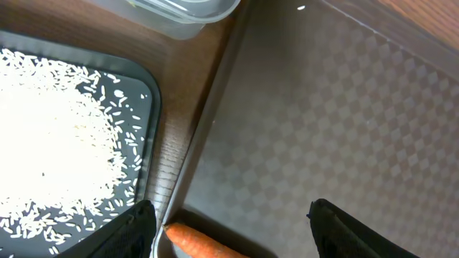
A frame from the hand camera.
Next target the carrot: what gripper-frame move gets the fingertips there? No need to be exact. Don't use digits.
Twenty-five millimetres left / ninety-five millimetres down / fifty-five millimetres forward

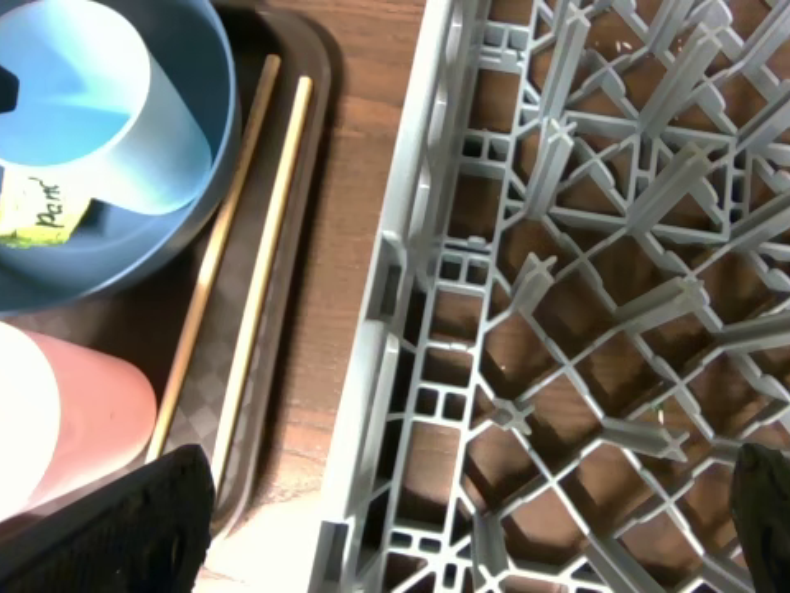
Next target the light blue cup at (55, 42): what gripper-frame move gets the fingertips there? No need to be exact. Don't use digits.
One hundred seventy-four millimetres left / seventy-five millimetres up / one hundred seventy-six millimetres forward

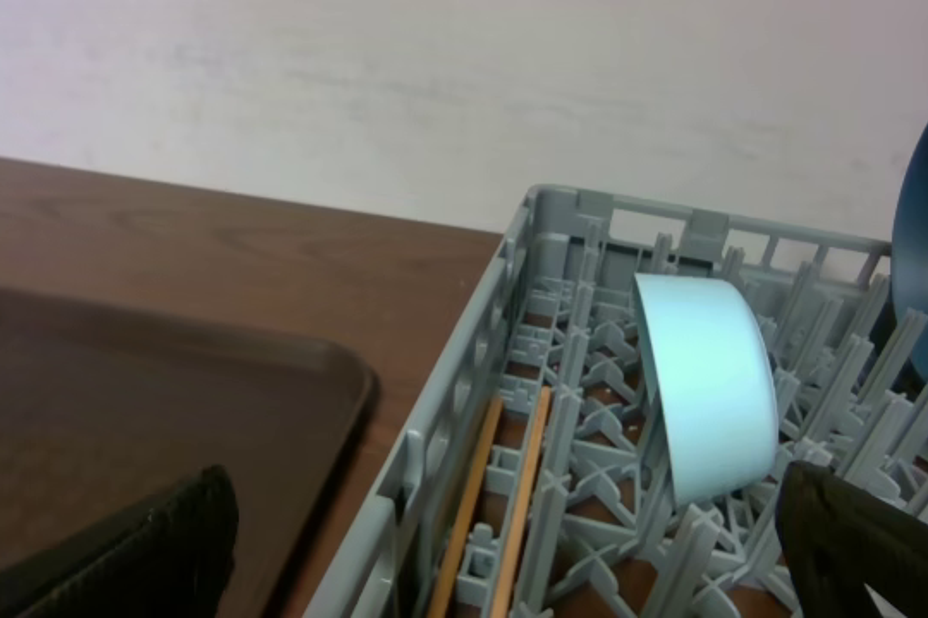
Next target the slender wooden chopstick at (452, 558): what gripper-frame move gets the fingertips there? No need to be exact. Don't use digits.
Nineteen millimetres left / one hundred thirty-four millimetres down / one hundred seven millimetres forward

